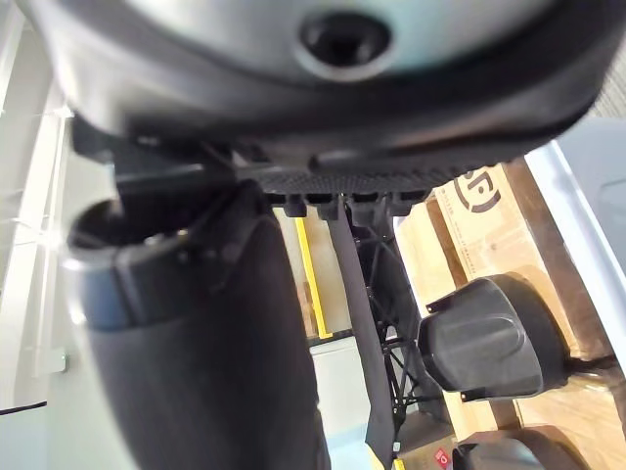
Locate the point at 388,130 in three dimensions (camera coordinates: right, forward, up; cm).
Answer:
(1.2, 5.1, 1.9)

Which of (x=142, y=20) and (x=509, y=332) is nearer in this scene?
(x=142, y=20)

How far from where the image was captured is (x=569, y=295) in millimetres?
286

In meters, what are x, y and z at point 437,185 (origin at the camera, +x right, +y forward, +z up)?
(0.032, 0.080, 0.015)

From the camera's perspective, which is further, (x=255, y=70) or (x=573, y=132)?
(x=573, y=132)

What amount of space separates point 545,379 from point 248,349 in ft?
1.203

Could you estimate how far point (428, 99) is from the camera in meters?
0.048

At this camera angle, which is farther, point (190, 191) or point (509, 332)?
point (509, 332)

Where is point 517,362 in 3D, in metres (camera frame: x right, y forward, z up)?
(0.221, 0.327, -0.136)

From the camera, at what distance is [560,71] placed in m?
0.049

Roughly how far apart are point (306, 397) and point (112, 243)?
0.179 feet

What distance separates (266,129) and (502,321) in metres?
0.371

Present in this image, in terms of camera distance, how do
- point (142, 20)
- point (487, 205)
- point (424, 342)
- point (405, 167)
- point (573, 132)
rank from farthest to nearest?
point (424, 342)
point (487, 205)
point (573, 132)
point (405, 167)
point (142, 20)

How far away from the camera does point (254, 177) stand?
0.197 feet

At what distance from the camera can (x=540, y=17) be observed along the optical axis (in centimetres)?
4.3

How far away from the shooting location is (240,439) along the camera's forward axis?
5.7 centimetres

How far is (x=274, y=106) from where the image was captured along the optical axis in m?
0.046

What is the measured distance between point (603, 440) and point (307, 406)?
360mm

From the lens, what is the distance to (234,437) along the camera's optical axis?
5.6cm

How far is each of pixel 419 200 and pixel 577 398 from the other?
13.22 inches

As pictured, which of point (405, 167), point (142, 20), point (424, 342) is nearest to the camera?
point (142, 20)

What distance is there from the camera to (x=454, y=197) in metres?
0.409

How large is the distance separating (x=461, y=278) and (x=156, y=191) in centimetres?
45.2
